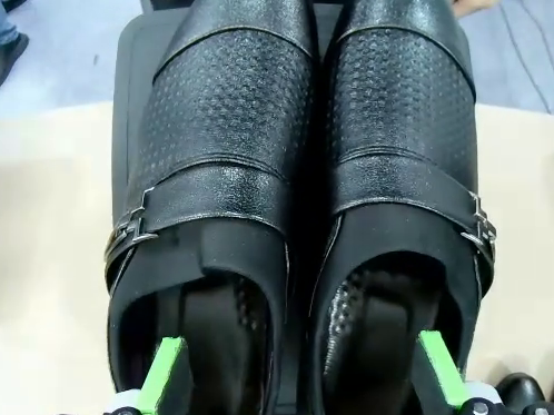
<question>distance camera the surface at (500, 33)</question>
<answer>Depth: 134.9 cm.</answer>
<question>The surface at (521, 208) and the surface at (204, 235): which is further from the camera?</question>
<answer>It's the surface at (521, 208).</answer>
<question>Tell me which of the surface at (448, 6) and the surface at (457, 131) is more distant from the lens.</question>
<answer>The more distant is the surface at (448, 6).</answer>
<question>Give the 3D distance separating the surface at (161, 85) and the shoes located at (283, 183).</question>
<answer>7.8 cm</answer>
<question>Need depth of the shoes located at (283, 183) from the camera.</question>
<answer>Approximately 14.8 cm.</answer>
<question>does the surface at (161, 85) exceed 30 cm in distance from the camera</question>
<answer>no</answer>
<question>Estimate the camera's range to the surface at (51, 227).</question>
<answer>31.3 cm or so.</answer>
